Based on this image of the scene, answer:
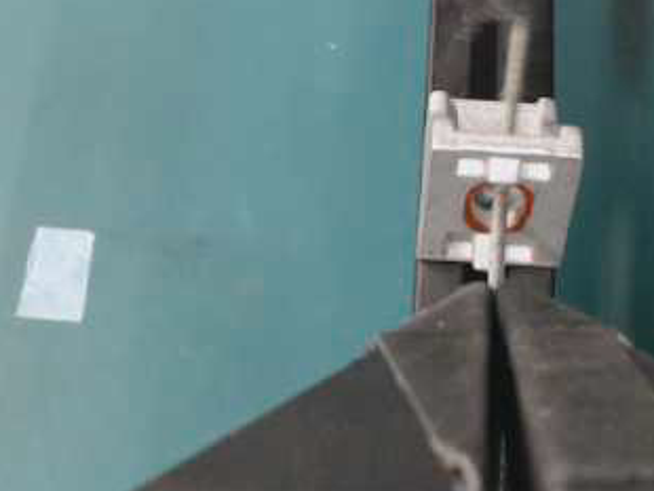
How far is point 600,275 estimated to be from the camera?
235 millimetres

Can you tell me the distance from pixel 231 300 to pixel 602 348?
122 mm

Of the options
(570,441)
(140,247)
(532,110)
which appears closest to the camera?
(570,441)

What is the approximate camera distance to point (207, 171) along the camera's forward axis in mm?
248

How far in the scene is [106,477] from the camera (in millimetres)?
217

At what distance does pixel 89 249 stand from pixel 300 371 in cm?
4.4

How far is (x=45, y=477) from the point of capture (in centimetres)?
21.8

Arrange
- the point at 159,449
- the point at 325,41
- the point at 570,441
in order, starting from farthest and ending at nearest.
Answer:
the point at 325,41, the point at 159,449, the point at 570,441

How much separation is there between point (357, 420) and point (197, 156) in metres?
0.157

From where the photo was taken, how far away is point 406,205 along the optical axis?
0.244m

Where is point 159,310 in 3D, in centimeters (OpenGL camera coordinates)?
(-2.8, -1.1, -23.3)

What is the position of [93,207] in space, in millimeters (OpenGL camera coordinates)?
(-40, 7, -245)

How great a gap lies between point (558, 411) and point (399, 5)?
0.588ft

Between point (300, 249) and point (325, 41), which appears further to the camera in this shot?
point (325, 41)

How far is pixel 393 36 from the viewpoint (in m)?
0.265

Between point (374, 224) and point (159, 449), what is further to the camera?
point (374, 224)

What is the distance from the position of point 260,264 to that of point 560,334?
0.384 feet

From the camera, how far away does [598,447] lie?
0.296 ft

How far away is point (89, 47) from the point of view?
10.40 inches

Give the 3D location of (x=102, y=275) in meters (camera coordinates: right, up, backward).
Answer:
(-0.038, -0.005, -0.237)

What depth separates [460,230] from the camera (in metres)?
0.190

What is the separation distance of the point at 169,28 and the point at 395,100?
1.81 inches
